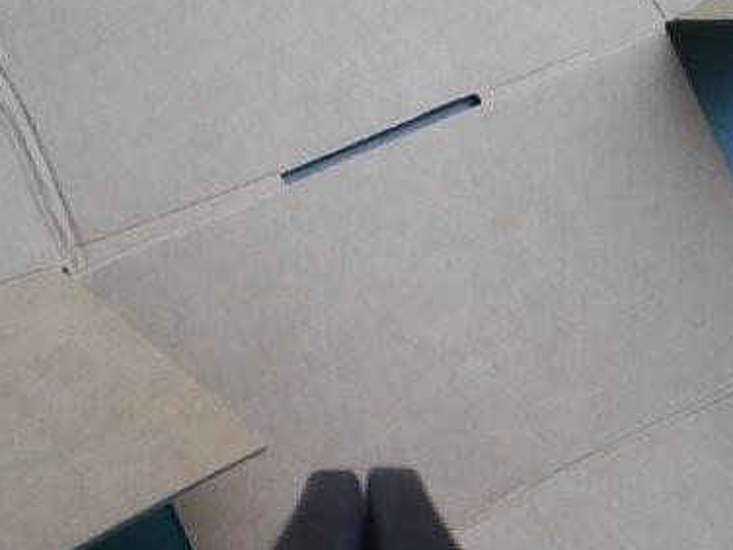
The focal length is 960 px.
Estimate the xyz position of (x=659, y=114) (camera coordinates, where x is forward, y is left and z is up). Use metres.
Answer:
(0.268, -0.081, 0.044)

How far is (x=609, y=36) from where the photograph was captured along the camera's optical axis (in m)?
0.27

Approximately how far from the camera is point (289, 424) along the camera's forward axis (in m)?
0.24

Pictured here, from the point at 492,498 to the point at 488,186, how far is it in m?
0.08

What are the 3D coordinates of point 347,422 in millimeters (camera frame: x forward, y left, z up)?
(242, 5, -37)

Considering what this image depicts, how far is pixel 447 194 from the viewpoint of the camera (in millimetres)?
254

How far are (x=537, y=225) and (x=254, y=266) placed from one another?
0.08m

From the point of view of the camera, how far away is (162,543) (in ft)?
0.75

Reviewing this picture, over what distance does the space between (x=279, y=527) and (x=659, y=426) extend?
104 millimetres

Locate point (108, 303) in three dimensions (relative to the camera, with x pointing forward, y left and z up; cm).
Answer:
(23.4, 6.3, -0.7)

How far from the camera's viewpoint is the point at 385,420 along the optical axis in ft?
0.80

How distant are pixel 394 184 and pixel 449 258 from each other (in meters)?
0.02

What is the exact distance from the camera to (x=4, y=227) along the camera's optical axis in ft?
0.76

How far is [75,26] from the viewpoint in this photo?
0.24 meters

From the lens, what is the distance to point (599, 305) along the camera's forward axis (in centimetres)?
25.8

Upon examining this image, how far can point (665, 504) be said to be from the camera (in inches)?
10.00

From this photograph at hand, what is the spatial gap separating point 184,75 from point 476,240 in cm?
8.6
